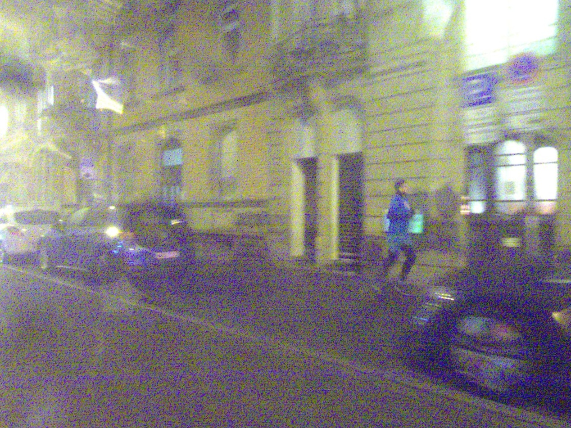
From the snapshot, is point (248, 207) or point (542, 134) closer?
point (542, 134)

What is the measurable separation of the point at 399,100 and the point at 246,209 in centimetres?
493

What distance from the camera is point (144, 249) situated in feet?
27.5

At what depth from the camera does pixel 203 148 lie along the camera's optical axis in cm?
1295

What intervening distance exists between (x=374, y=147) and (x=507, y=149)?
347 centimetres

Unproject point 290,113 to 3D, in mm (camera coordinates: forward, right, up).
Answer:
(10482, 115, 2293)

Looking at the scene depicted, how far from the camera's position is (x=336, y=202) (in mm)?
9924

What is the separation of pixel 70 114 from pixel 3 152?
12.8 m

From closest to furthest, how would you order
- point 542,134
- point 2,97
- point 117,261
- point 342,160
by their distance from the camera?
point 542,134 → point 117,261 → point 342,160 → point 2,97

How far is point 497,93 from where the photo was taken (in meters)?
5.50

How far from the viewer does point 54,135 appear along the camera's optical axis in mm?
17680

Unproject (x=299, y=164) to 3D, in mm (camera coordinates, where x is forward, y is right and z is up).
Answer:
(10940, 349, 1171)

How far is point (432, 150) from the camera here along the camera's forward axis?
310 inches

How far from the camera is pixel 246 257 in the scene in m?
11.6

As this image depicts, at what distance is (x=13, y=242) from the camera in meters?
11.9

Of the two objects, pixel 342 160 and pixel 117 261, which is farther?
pixel 342 160

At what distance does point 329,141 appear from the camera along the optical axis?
970 cm

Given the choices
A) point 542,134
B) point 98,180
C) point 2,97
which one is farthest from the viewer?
point 2,97

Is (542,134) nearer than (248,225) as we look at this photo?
Yes

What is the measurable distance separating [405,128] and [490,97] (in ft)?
8.90

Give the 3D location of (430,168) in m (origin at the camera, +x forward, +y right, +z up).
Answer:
(7.91, 2.60, 0.80)

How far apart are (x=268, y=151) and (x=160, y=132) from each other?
5.16 meters

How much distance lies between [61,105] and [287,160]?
11077 millimetres
